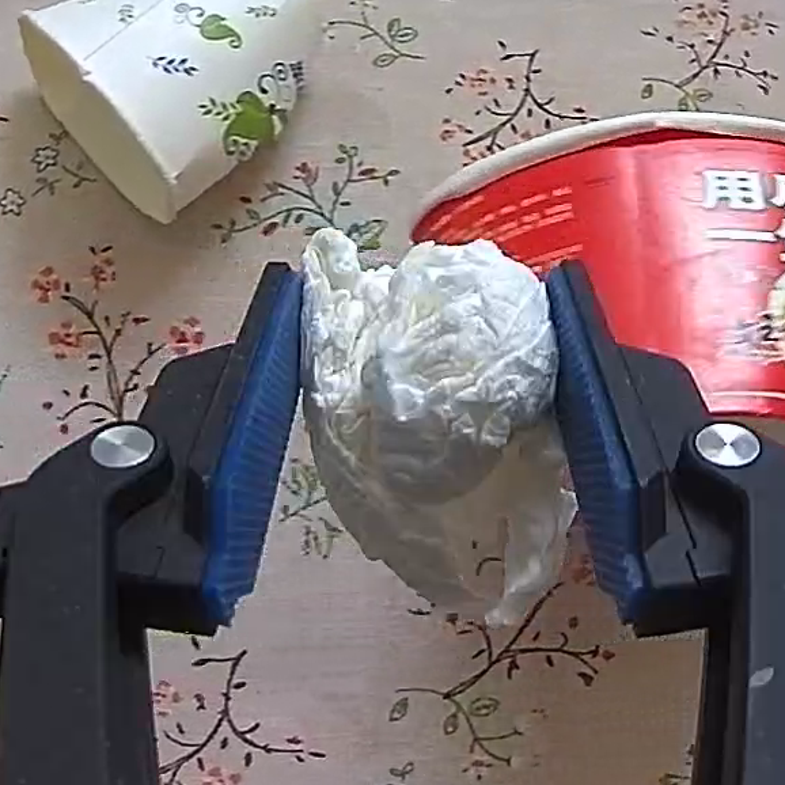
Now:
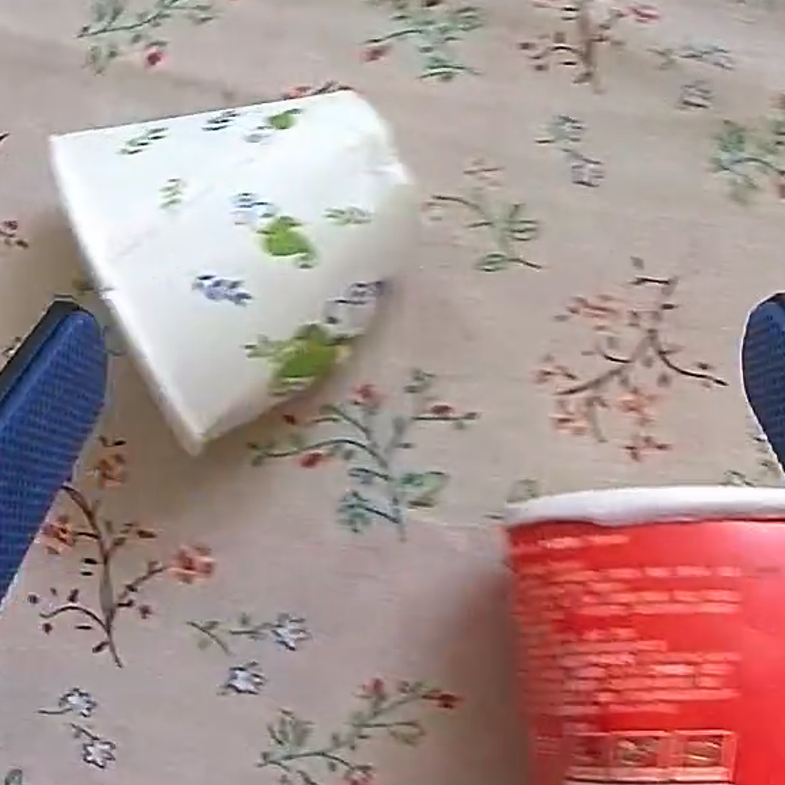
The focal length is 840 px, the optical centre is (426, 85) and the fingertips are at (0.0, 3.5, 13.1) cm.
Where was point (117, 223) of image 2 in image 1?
[87, 38]
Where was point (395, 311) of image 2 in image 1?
[314, 107]
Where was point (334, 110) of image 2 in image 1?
out of view
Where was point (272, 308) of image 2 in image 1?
[215, 79]
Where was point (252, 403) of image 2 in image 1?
[211, 162]
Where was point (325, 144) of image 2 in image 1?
out of view
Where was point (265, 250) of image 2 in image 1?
[203, 37]
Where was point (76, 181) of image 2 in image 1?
[52, 23]
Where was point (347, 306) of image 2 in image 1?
[273, 80]
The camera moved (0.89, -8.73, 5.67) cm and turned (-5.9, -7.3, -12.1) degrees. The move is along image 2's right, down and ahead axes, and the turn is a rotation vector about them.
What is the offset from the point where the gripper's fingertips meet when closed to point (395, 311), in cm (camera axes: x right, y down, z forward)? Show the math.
Same point in image 1: (314, 107)
Lens distortion: small
Without the rotation = (314, 107) rotated by (5.9, 7.3, 12.1) degrees = (428, 8)
Disparity in y = 8 - 311 = -303 px
Pixels from centre = 8 - 85 = -77 px
Depth = (focal length * move down - pixels from centre * move ahead) / disparity = (840 * (-8.73) - (-77) * 5.67) / (-303) = (-7333.2 - (-436.59)) / (-303) = -6896.61 / (-303) = 22.8 cm
Right of the camera ~ -0.8 cm
Down from the camera ~ 6.3 cm
Offset = (right, down, depth) - fingertips = (-0.8, 6.3, 22.8) - (0.0, 3.5, 13.1) = (-0.8, 2.8, 9.7) cm
If I closed now, would that point be between the fingertips? no
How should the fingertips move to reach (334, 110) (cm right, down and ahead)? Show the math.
Same point in image 1: out of view, so can't triangulate
Depth ~ 21.5 cm
Right of the camera = (x - centre x) * depth / focal length = (334 - 426) * 21.5 / 840 = -2.4 cm
Down from the camera = (y - centre y) * depth / focal length = (110 - 85) * 21.5 / 840 = 0.6 cm
Offset = (right, down, depth) - fingertips = (-2.4, 0.6, 21.5) - (0.0, 3.5, 13.1) = (-2.4, -2.9, 8.4) cm
If I closed now, would that point be between the fingertips? no
